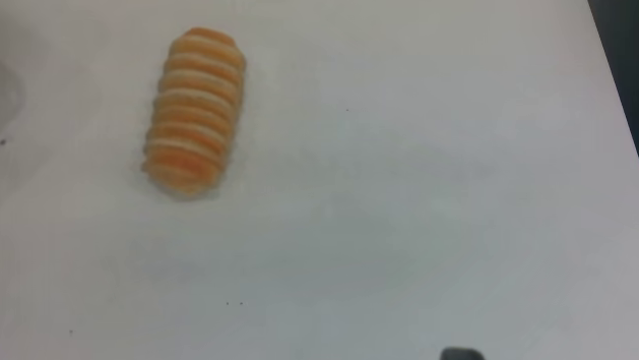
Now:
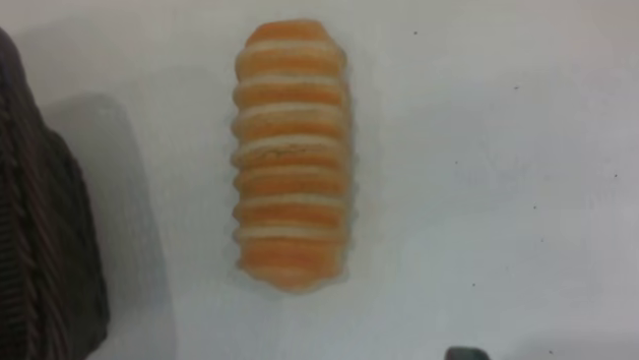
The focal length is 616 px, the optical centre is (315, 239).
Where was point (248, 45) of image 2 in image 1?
[184, 35]
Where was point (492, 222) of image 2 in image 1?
[318, 182]
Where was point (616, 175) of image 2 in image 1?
[395, 170]
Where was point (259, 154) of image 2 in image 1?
[177, 97]
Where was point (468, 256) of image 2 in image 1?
[299, 199]
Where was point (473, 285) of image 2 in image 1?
[299, 216]
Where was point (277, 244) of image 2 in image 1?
[177, 152]
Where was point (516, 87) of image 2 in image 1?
[348, 111]
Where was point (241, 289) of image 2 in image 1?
[136, 192]
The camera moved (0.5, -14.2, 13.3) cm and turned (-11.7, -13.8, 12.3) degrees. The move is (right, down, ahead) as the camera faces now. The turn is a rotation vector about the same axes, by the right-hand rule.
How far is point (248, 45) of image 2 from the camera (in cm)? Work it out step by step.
Match in image 1: (184, 35)
Lens distortion: small
Corrected for the turn = (184, 35) rotated by (11.7, 13.8, -12.3) degrees = (272, -87)
Parallax in y = -87 - 45 = -132 px
Pixels from centre = -87 - 239 = -326 px
Depth = (focal length * move down - pixels from centre * move ahead) / parallax = (616 * (-14.2) - (-326) * 13.3) / (-132) = (-8747.2 - (-4335.8)) / (-132) = -4411.4 / (-132) = 33.4 cm
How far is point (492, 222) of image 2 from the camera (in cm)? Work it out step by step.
Match in image 1: (318, 182)
Lens distortion: small
Corrected for the turn = (318, 182) rotated by (11.7, 13.8, -12.3) degrees = (445, 32)
Parallax in y = 32 - 222 = -190 px
Pixels from centre = 32 - 239 = -207 px
Depth = (focal length * move down - pixels from centre * move ahead) / parallax = (616 * (-14.2) - (-207) * 13.3) / (-190) = (-8747.2 - (-2753.1)) / (-190) = -5994.1 / (-190) = 31.5 cm
